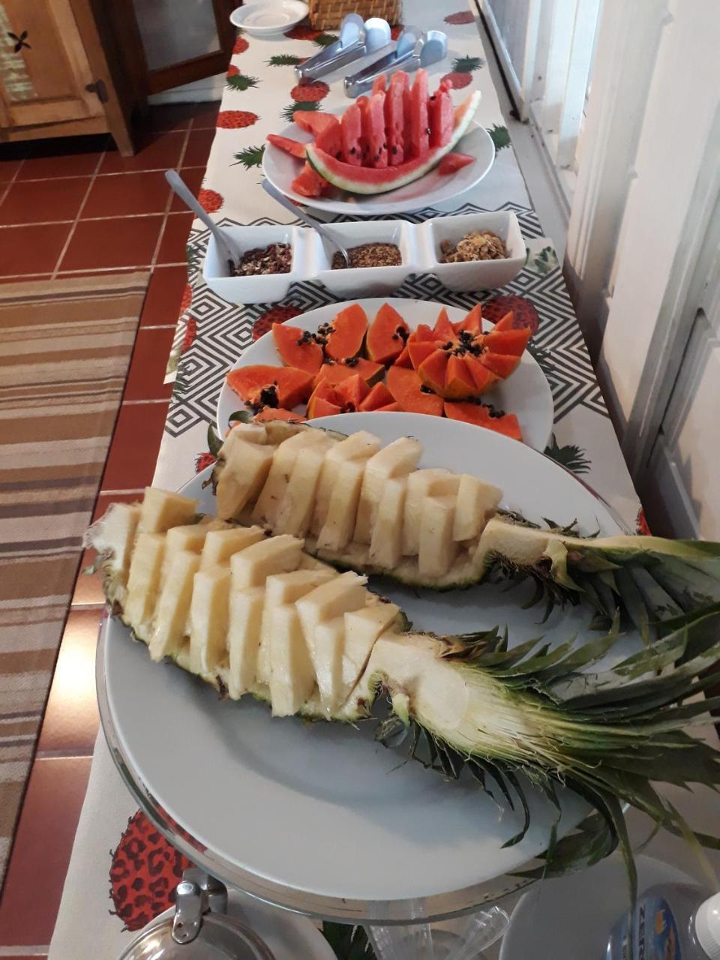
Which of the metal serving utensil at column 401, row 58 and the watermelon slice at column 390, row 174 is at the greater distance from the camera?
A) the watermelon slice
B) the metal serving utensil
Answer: B)
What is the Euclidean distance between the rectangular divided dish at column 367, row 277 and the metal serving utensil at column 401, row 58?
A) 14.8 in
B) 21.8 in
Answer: B)
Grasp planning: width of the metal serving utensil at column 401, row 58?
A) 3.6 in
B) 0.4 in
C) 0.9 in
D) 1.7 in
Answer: D)
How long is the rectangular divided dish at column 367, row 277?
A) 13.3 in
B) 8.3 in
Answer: A)
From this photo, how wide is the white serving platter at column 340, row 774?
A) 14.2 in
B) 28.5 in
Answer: A)
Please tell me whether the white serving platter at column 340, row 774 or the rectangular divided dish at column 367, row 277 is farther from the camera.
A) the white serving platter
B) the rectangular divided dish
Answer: B)
